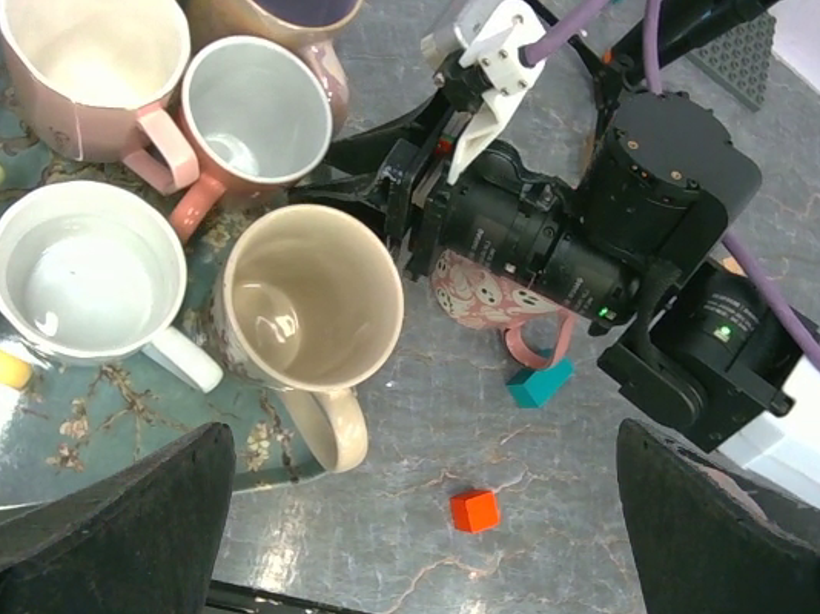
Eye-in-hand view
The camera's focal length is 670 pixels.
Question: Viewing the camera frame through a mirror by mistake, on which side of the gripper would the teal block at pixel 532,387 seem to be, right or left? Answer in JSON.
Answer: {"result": "left"}

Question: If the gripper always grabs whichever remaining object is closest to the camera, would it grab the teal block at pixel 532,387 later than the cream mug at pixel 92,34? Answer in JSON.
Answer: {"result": "yes"}

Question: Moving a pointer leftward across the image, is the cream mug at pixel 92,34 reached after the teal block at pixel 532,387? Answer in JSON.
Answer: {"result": "yes"}

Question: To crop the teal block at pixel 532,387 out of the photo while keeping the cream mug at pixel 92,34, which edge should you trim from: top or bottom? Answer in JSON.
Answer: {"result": "bottom"}

